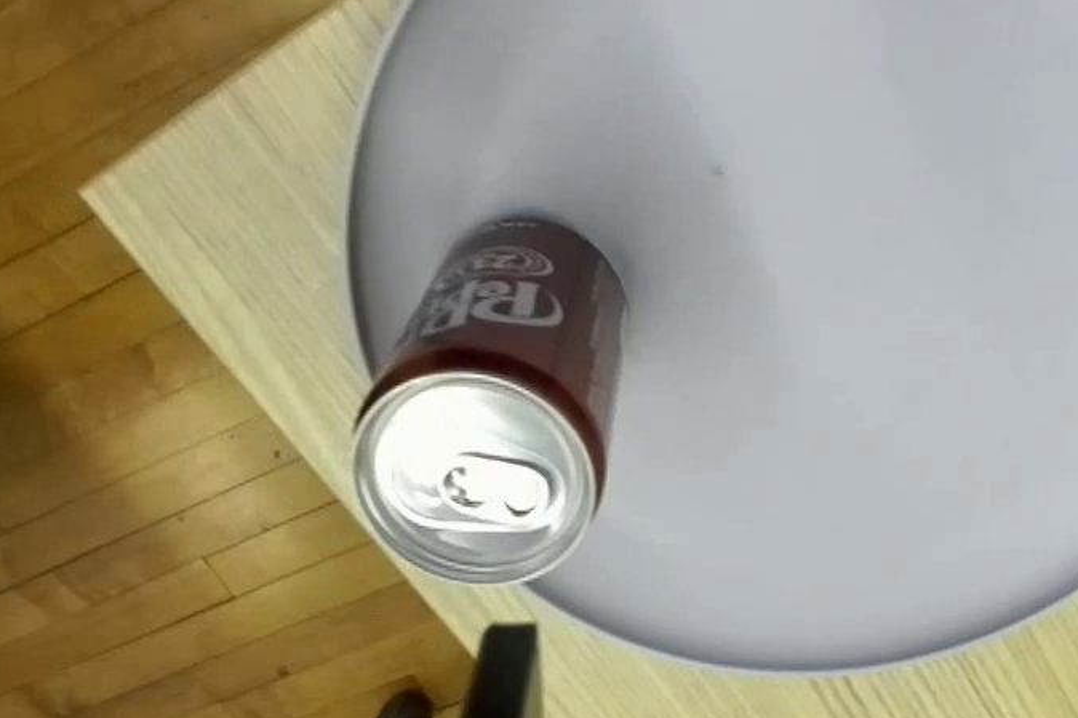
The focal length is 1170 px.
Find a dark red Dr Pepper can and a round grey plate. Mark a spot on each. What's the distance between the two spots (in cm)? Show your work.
Dark red Dr Pepper can: at (490, 402), depth ~ 24.5 cm
Round grey plate: at (960, 290), depth ~ 33.6 cm
Difference in the image plane ~ 13.1 cm
Depth difference = 33.6 - 24.5 = 9.1 cm
Distance = sqrt(difference in the image plane**2 + depth difference**2) = sqrt(13.1**2 + 9.1**2) = 16.0 cm
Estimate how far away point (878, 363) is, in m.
0.349
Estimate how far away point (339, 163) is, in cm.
32.6
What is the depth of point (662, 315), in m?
0.343
